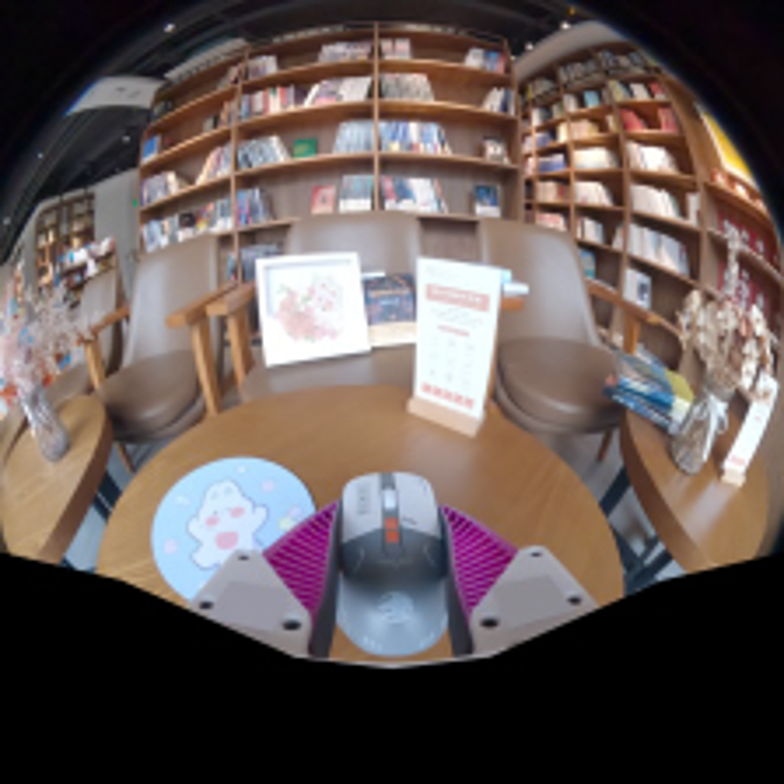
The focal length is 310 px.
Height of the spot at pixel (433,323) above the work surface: 5 inches
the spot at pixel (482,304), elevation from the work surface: 7 inches
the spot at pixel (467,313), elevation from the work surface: 6 inches
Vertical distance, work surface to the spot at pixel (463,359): 4 inches
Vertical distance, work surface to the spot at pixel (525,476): 0 inches
